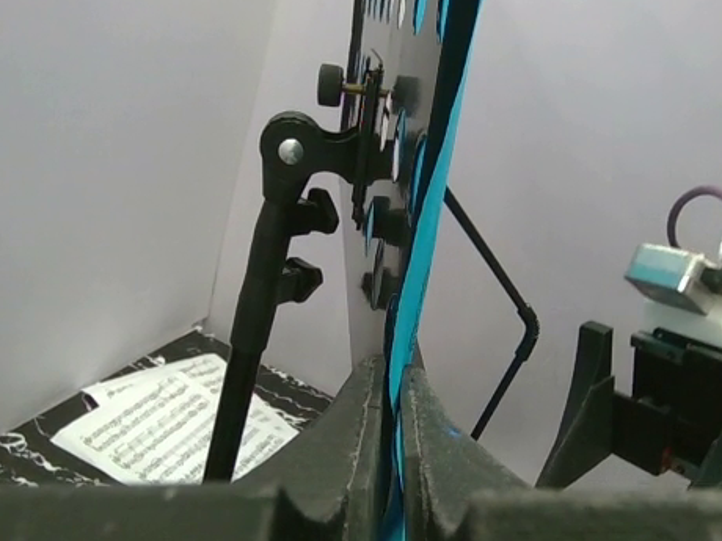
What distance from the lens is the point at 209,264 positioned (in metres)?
1.065

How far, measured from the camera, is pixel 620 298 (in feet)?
2.639

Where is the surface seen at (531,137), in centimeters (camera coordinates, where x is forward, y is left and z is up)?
(79.1, -22.1, 17.2)

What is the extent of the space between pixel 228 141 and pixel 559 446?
0.742 m

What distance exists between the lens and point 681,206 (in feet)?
2.393

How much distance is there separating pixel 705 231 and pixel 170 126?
70.2 centimetres

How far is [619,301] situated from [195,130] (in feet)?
2.077

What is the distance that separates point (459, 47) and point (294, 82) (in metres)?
0.887

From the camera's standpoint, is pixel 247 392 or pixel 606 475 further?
pixel 606 475

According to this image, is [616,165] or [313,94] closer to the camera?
[616,165]

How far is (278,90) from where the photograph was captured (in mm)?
961

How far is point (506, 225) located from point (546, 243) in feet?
0.200

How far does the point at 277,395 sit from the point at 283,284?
2.205 feet

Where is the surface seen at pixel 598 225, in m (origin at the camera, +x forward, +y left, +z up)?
(0.789, -0.311, 0.060)

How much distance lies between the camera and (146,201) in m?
0.858

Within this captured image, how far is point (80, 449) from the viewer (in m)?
0.775

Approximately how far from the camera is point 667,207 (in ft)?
2.460

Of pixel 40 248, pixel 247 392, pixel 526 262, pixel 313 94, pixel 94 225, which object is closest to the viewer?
pixel 247 392

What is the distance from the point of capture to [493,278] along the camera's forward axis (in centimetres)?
87.6

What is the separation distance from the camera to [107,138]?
75.0cm

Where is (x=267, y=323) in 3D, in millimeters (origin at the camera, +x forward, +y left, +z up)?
(351, 52, -30)

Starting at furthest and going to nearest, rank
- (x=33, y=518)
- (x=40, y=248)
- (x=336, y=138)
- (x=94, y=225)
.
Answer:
(x=94, y=225) → (x=40, y=248) → (x=336, y=138) → (x=33, y=518)

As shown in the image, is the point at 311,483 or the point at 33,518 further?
the point at 311,483
